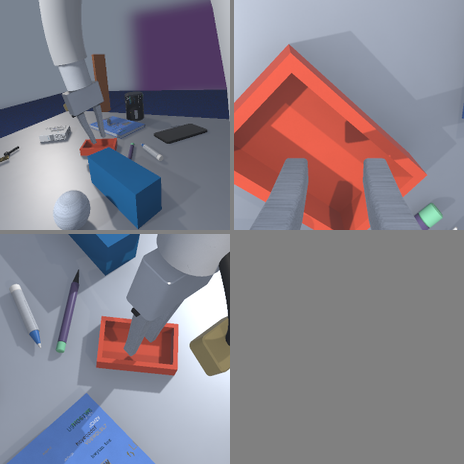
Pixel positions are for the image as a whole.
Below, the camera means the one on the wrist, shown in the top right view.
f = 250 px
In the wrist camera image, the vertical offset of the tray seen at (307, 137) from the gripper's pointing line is 0.3 cm up.
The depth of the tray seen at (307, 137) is 13.0 cm.
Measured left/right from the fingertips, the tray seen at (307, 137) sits 1.5 cm left.
